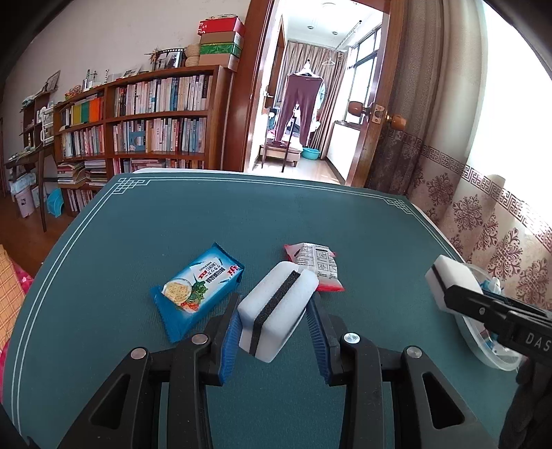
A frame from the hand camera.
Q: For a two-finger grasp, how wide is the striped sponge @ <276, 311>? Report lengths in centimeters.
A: 2.9 centimeters
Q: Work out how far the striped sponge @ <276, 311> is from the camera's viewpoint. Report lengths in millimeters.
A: 99 millimeters
